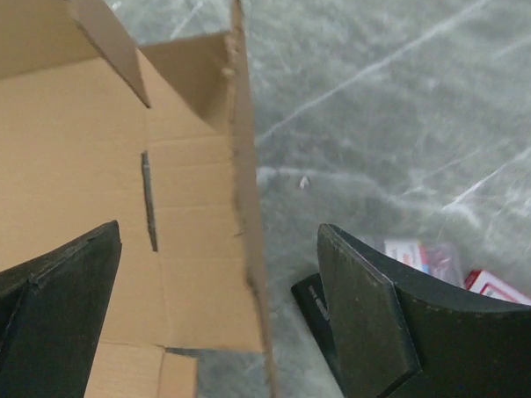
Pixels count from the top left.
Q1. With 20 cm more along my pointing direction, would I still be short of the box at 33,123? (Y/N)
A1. N

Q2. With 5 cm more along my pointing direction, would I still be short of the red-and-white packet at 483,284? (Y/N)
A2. N

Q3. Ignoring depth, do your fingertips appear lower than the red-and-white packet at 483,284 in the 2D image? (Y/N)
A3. N

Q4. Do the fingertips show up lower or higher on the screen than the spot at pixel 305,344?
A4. higher

